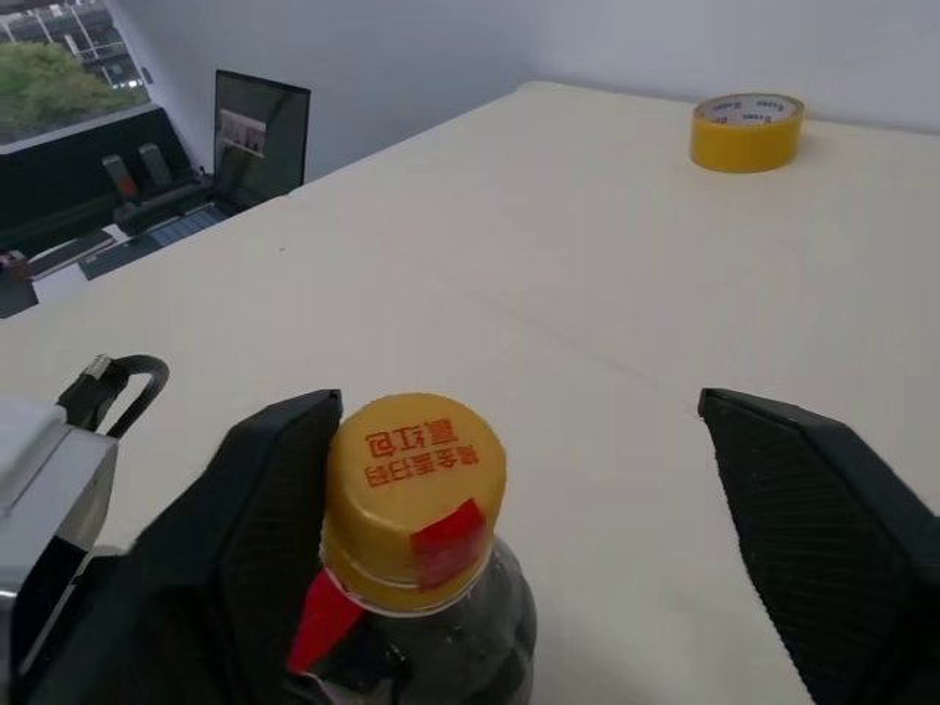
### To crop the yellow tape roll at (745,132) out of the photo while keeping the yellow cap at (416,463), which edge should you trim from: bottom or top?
top

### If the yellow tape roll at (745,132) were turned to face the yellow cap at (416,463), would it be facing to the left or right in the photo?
left

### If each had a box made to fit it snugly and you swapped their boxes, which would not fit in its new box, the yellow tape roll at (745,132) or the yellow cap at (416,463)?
the yellow tape roll

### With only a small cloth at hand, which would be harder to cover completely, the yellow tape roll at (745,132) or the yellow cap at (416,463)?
the yellow tape roll

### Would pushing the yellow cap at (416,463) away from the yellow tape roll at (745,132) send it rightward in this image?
no

